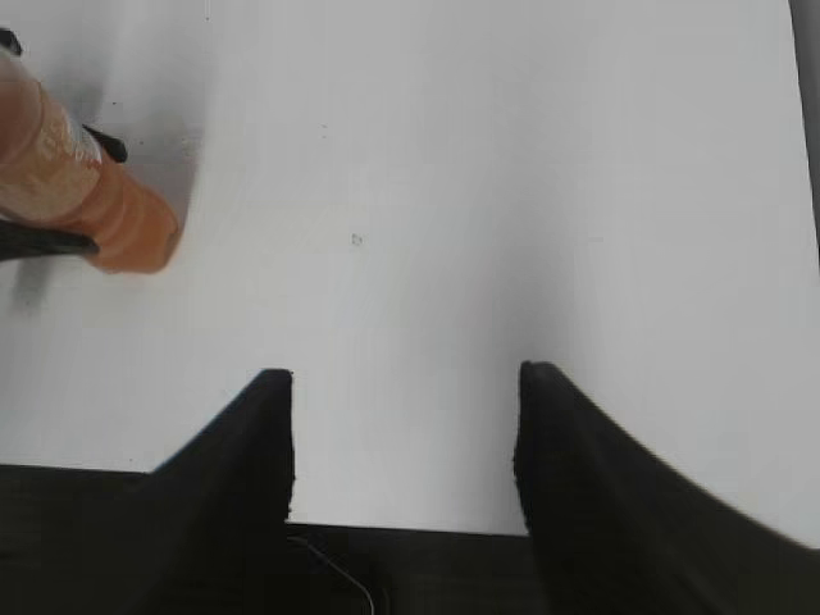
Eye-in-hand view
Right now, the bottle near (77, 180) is 264 millimeters from the gripper tips.
